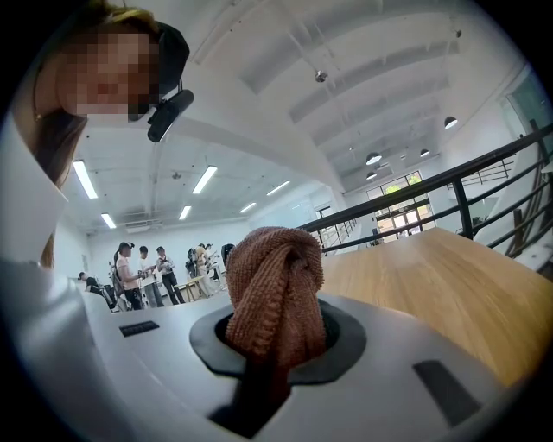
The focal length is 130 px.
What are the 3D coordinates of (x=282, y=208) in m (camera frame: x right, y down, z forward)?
(0.175, -0.827, 7.339)

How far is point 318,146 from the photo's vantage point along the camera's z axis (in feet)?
14.402

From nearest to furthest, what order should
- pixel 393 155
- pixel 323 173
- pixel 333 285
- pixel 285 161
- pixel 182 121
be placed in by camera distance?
pixel 333 285 < pixel 182 121 < pixel 285 161 < pixel 323 173 < pixel 393 155

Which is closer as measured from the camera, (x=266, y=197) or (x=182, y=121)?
(x=182, y=121)

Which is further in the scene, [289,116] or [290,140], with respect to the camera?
[289,116]

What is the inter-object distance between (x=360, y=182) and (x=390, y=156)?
228.1 cm

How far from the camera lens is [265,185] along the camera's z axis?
6.763 metres

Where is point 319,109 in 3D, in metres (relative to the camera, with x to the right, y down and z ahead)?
(1.074, -3.117, 2.811)

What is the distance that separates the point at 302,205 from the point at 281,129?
15.446 ft

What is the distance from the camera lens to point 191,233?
20.508 ft

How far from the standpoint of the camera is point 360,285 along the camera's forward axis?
1.319 ft

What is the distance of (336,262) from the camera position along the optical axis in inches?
28.89

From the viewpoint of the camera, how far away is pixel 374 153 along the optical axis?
3227 millimetres

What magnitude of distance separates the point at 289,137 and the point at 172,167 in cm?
342.8

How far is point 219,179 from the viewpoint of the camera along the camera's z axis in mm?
4738

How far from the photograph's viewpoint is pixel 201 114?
3.067 feet

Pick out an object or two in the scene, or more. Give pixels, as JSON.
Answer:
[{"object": "brown cloth", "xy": [276, 285]}]

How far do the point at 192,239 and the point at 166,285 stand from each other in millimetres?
3700
